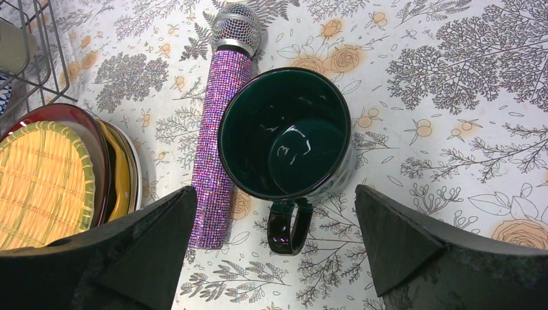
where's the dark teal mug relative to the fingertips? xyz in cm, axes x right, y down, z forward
(0.8, -4.4, 10.6)
